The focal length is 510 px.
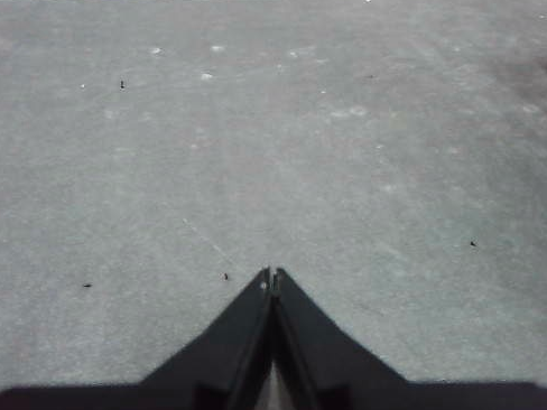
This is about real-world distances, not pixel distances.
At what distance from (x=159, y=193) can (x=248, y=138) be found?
0.301 feet

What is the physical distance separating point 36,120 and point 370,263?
291 mm

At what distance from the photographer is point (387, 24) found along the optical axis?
0.611 m

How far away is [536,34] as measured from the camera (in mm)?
594

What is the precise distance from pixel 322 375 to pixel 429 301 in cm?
20.3

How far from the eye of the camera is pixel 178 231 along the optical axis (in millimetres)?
308

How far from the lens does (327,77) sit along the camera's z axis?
0.489m

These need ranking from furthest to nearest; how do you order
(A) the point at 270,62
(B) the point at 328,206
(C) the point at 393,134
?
(A) the point at 270,62 > (C) the point at 393,134 > (B) the point at 328,206

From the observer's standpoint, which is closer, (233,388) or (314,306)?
(233,388)

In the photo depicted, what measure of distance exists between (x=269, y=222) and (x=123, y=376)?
0.410 feet

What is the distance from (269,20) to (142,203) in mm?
370

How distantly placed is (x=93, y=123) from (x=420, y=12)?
451 mm

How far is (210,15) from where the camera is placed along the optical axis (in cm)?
62.1

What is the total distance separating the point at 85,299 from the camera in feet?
0.869

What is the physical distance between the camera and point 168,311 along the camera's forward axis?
0.260 meters

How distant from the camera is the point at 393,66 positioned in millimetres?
513

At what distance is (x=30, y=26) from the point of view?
573mm

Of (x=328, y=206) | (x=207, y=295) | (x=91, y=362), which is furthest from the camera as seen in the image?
(x=328, y=206)

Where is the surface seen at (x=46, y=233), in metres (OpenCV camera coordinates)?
(-0.134, 0.017, 0.303)

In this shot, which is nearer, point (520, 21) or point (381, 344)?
point (381, 344)

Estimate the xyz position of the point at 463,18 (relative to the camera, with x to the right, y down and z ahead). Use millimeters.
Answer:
(238, -234, 632)

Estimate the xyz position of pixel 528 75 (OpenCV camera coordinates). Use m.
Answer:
(0.253, -0.129, 0.503)

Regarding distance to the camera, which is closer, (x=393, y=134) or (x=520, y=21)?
(x=393, y=134)
